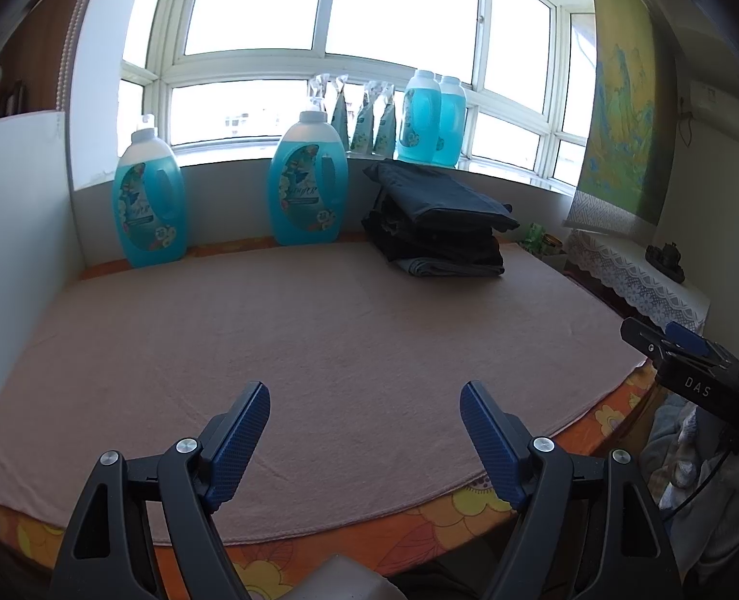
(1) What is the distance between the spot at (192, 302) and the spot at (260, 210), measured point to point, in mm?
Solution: 287 millimeters
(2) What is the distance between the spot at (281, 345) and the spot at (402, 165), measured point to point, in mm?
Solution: 476 millimeters
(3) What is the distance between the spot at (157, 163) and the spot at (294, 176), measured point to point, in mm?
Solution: 277 millimeters
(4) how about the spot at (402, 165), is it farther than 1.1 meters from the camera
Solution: no
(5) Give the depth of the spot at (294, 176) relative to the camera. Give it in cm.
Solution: 52.2 centimeters
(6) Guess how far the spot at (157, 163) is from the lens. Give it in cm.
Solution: 40.7 centimeters
